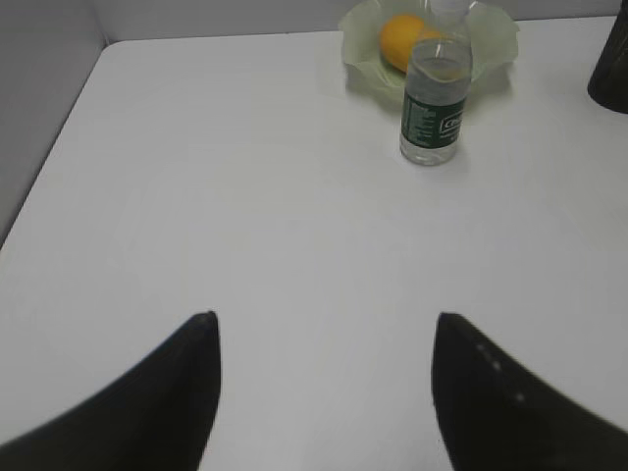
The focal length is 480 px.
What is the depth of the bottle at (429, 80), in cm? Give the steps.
Physical size ≈ 5.7 cm
Edge pixels: (406, 78), (469, 85)
Size in the image = sqrt((469 - 406)^2 + (85 - 78)^2) = 63 px
Depth = focal length * physical size / size in the image = 480 * 5.7 / 63 = 43.4 cm
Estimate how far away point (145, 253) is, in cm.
44.4
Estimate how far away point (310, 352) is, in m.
0.37
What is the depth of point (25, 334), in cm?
39.4
